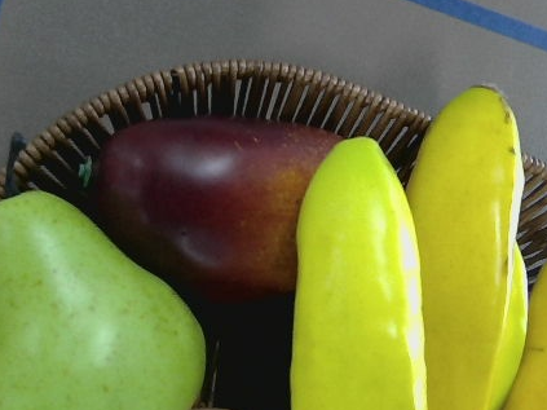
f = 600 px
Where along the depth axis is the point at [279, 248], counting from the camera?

7.4 inches.

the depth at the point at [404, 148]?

9.5 inches.

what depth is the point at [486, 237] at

7.1 inches.

